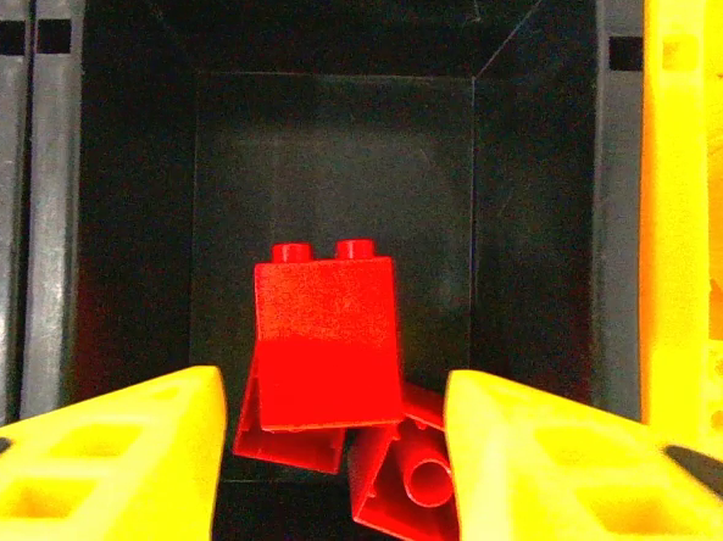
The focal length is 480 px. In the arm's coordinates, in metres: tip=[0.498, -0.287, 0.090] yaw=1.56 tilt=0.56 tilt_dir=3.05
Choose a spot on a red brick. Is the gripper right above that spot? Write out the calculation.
Red brick: at (323, 340)
Spot straight below the gripper: (332, 377)
Gap right in the picture ~ -0.002 m
Gap up in the picture ~ 0.008 m
Picture right, in the arm's axes = (cos(yaw), sin(yaw)) = (cos(1.56), sin(1.56)) = (0.011, 1.000)
Picture up, in the arm's axes = (-sin(yaw), cos(yaw)) = (-1.000, 0.011)
Move = gap right * picture right + gap up * picture up = -0.002 * (0.011, 1.000) + 0.008 * (-1.000, 0.011) = (-0.008, -0.002) m
Target = tip + move = (0.498, -0.287) + (-0.008, -0.002) = (0.490, -0.289) m
Length of the move = sqrt((-0.008)**2 + (-0.002)**2) = 0.008 m
Lined up (within 0.02 m)? 0.008 < 0.02, so yes
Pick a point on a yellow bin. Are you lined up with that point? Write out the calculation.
Yellow bin: at (674, 262)
Spot straight below the gripper: (332, 377)
Gap right in the picture ~ 0.065 m
Gap up in the picture ~ 0.027 m
Picture right, in the arm's axes = (cos(yaw), sin(yaw)) = (cos(1.56), sin(1.56)) = (0.011, 1.000)
Picture up, in the arm's axes = (-sin(yaw), cos(yaw)) = (-1.000, 0.011)
Move = gap right * picture right + gap up * picture up = 0.065 * (0.011, 1.000) + 0.027 * (-1.000, 0.011) = (-0.026, 0.065) m
Target = tip + move = (0.498, -0.287) + (-0.026, 0.065) = (0.472, -0.222) m
Length of the move = sqrt((-0.026)**2 + 0.065**2) = 0.070 m
Lined up (within 0.02 m)? 0.070 >= 0.02, so no
